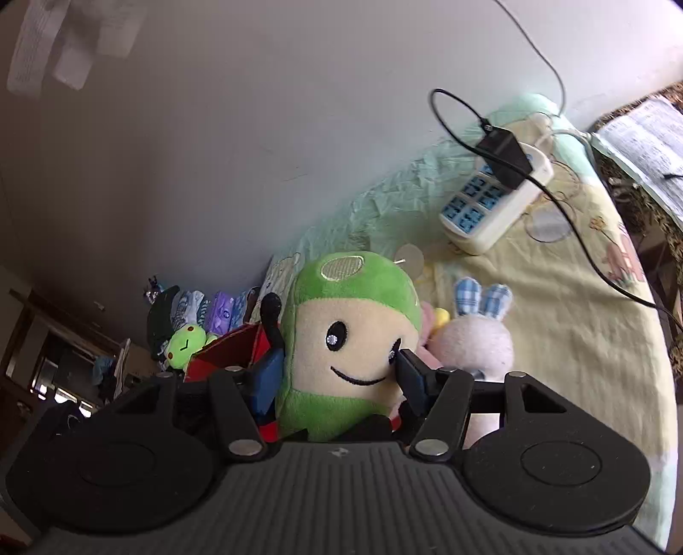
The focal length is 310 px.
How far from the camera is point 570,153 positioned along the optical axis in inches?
14.03

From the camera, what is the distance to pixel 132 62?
47.5 centimetres

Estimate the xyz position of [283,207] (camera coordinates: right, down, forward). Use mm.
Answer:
(-143, -173, 772)

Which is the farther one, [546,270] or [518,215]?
[518,215]

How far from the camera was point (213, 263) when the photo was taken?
102.3 cm

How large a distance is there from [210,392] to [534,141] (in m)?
0.57

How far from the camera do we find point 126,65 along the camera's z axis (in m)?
0.48

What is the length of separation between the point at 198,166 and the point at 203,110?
0.541ft

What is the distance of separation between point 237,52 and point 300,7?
0.16 m

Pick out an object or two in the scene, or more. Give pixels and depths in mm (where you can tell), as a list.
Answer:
- yellow-green bedsheet [576, 320]: 257 mm
- white rabbit plush [474, 337]
- green plush doll [346, 342]: 130 mm
- red box [233, 354]
- power strip [491, 205]

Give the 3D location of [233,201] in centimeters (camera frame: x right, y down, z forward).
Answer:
(-28.3, -19.9, 78.7)

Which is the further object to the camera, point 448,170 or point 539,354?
point 448,170

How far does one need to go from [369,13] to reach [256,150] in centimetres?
38.4

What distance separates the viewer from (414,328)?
0.14 m

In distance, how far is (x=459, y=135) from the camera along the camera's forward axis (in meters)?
0.53

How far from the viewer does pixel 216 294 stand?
3.772 feet

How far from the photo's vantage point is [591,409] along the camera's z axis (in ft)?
0.65

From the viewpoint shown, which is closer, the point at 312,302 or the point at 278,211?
the point at 312,302
